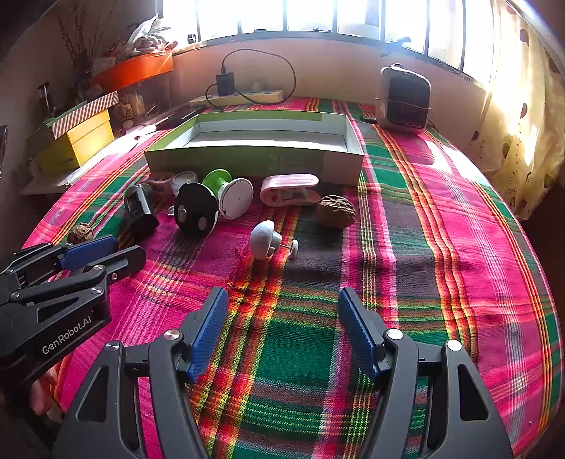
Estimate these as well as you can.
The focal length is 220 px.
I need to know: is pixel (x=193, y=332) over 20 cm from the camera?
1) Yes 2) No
2) No
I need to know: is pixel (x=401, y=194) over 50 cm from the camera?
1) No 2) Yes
1) No
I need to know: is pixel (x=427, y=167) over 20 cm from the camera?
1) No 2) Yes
2) Yes
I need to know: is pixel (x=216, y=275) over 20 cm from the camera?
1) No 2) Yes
1) No
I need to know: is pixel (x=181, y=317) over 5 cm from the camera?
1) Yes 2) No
1) Yes
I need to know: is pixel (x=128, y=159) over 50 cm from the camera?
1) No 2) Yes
1) No
